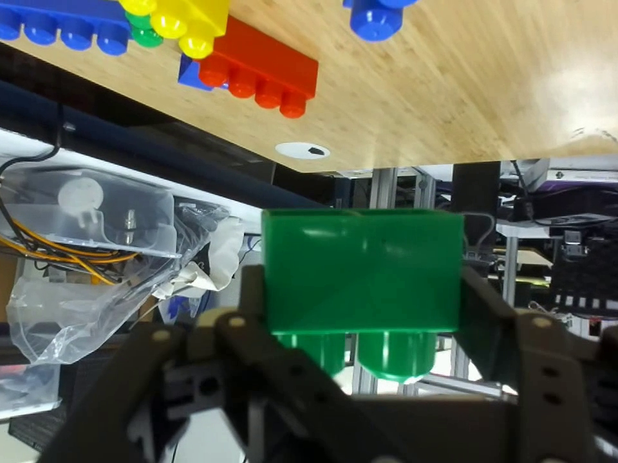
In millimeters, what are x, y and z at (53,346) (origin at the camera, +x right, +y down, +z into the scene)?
(-498, 225, 887)

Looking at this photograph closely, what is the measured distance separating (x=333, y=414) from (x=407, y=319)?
7.5 cm

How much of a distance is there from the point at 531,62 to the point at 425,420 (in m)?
0.460

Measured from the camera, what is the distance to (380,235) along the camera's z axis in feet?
0.485

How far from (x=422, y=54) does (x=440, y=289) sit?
37.2 cm

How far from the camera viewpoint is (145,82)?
589 millimetres

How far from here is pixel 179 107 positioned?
67.1 centimetres

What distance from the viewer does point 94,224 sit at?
813mm

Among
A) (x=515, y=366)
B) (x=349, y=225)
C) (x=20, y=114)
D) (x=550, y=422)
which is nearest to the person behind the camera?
(x=550, y=422)

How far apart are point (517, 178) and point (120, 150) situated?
0.709 m

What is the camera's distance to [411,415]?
93mm

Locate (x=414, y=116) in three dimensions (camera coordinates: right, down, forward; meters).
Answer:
(0.136, -0.149, 0.628)

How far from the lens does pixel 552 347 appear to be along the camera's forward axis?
11.6cm

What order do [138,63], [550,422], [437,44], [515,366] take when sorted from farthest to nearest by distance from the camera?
[138,63] > [437,44] > [515,366] > [550,422]

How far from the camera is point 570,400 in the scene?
9.1cm

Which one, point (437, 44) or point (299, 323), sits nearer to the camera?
point (299, 323)

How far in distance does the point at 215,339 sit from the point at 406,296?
0.209ft

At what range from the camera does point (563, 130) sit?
627 millimetres

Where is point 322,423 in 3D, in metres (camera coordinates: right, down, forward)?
(0.002, 0.032, 0.080)

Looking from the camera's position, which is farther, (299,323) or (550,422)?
(299,323)

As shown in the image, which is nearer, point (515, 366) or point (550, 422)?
point (550, 422)

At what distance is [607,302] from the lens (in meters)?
1.524

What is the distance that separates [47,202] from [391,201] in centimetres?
67.6
